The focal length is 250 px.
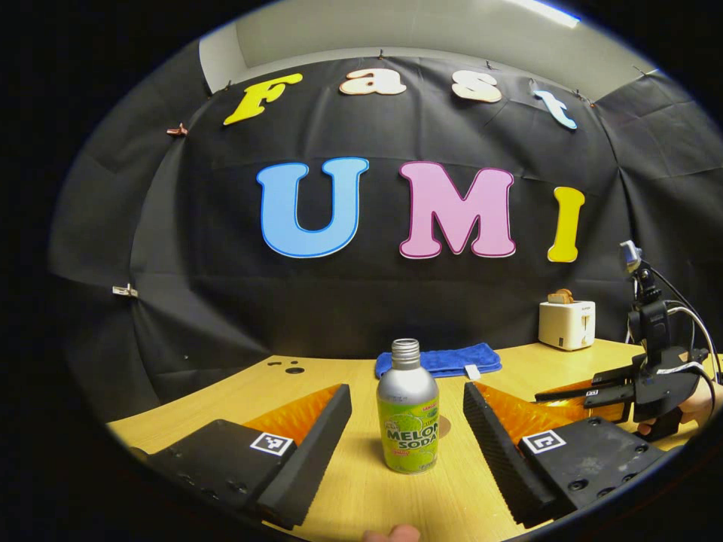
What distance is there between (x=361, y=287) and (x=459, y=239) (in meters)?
0.288

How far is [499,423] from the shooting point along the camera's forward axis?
76 millimetres

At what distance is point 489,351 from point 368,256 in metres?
0.421

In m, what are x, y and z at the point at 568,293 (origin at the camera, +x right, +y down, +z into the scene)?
(0.595, 0.075, 0.505)

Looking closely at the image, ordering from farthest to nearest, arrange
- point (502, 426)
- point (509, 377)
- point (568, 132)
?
point (568, 132)
point (509, 377)
point (502, 426)

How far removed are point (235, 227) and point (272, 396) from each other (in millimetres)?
524

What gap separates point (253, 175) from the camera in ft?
2.090

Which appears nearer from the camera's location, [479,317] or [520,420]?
[520,420]

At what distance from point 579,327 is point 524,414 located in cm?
59.4

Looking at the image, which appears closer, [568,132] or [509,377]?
[509,377]

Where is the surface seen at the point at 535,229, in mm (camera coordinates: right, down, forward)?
(501, -145, 558)

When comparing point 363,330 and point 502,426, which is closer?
point 502,426

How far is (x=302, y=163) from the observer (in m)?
0.619

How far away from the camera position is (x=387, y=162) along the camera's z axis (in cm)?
60.0

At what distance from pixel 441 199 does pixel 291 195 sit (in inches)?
16.01

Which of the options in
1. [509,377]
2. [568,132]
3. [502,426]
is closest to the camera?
[502,426]

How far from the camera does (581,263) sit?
1.809 ft

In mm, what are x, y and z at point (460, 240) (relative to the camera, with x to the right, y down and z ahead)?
(251, -91, 575)

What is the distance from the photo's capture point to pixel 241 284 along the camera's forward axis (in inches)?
25.50

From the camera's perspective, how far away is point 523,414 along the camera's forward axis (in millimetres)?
78

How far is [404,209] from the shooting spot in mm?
596

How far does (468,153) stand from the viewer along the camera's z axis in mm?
573

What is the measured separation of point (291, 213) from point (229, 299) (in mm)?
345
